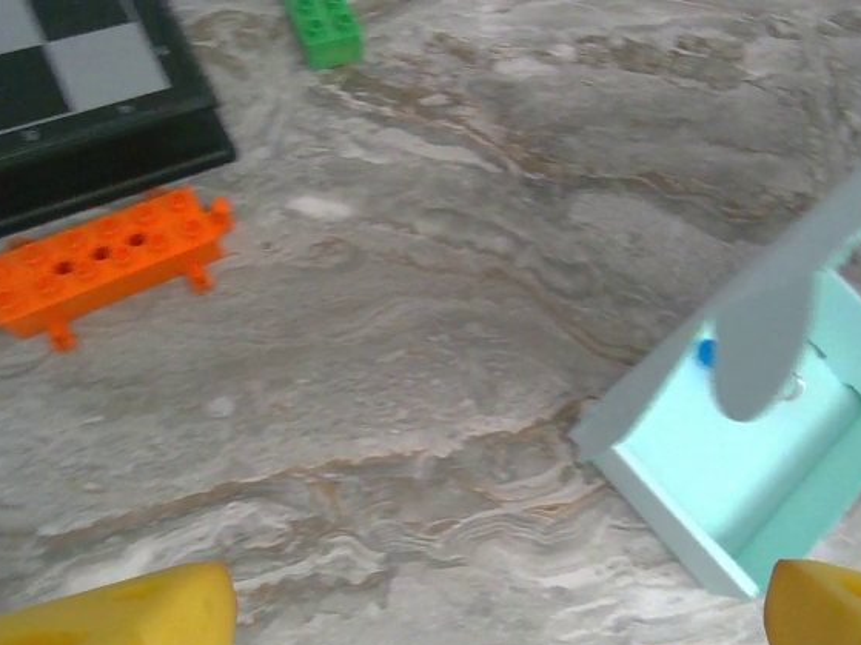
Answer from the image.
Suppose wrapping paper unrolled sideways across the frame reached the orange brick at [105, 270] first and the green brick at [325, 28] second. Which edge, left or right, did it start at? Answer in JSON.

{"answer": "left"}

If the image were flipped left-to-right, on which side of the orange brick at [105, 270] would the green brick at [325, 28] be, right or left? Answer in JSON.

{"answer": "left"}

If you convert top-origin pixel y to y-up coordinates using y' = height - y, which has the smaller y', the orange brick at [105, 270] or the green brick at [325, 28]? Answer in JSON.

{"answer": "the orange brick"}

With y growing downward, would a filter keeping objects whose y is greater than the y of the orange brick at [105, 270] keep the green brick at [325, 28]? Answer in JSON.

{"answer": "no"}

